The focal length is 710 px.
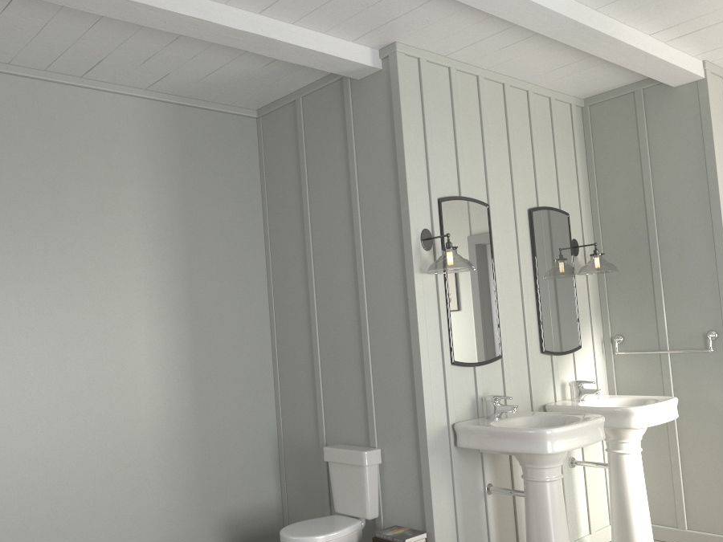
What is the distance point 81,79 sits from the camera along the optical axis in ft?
11.8

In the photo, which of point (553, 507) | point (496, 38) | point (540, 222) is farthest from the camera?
point (540, 222)

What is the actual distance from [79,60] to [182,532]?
8.12 feet

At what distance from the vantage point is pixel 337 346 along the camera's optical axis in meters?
3.84

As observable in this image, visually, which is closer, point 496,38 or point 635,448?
point 496,38

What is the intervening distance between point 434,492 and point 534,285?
1.41 metres

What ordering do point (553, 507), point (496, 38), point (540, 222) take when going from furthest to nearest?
point (540, 222)
point (496, 38)
point (553, 507)

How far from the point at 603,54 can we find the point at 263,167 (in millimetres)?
1964

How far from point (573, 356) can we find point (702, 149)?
54.6 inches

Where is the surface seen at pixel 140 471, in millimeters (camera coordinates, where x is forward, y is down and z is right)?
(3574, 1039, -1141)

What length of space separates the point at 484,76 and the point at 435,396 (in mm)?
1802

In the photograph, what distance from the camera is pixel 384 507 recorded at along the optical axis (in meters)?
3.58

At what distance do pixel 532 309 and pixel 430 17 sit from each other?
1729 mm

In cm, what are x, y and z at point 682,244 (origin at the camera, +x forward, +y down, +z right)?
(432, -15, 187)

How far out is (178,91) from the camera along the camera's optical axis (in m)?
3.93

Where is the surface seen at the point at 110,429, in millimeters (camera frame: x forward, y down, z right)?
(3488, 800, -1269)

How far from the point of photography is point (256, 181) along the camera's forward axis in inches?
170

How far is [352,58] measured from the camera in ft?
11.4

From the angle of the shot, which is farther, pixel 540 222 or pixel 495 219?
pixel 540 222

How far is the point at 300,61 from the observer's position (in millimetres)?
3414

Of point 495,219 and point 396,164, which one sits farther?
point 495,219

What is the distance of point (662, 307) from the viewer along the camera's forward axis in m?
4.38

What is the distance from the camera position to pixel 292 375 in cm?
412
